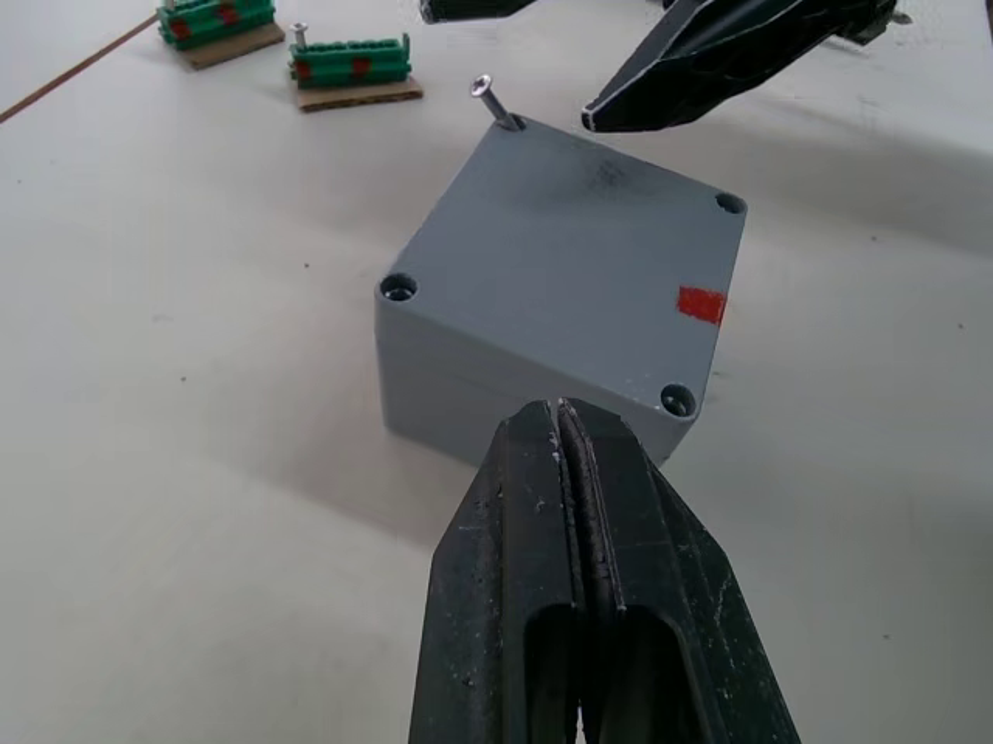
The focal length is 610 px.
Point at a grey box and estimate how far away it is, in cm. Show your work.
Location: (567, 270)
Edge pixels: (401, 256), (710, 365)
Apparent size = sqrt((710 - 401)**2 + (365 - 256)**2) = 328 px
Real size ~ 6.9 cm
Depth = focal length * real size / apparent size = 610 * 6.9 / 328 = 12.8 cm
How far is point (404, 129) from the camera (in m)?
0.246
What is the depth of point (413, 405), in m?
0.153
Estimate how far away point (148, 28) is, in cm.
25.9
